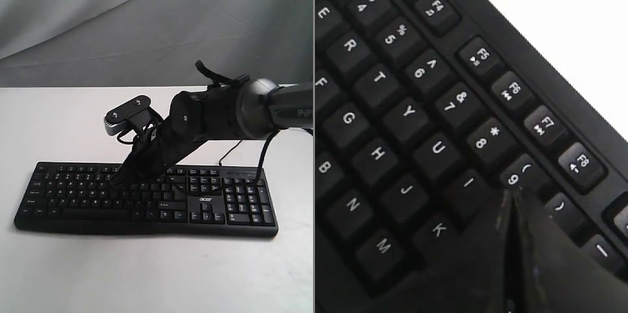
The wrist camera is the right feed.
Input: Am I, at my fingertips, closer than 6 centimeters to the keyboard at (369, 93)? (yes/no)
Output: No.
